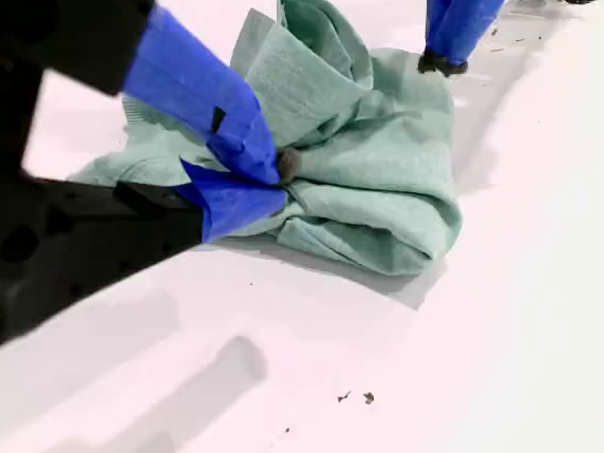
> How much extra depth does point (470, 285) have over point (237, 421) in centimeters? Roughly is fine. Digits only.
2
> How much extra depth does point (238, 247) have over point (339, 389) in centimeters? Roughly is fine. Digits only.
4
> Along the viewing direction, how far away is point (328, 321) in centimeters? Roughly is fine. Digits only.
12
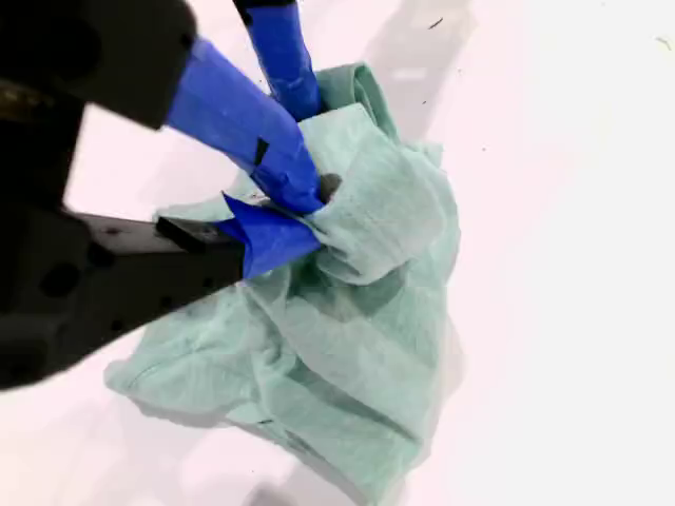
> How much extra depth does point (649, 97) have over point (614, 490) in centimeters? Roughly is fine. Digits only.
2
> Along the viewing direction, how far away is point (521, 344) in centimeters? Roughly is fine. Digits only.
12
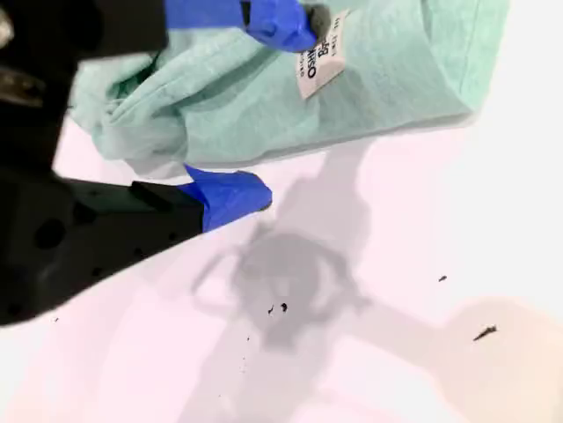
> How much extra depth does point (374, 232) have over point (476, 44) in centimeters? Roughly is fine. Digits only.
2
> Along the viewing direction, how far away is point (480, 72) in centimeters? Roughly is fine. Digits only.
9
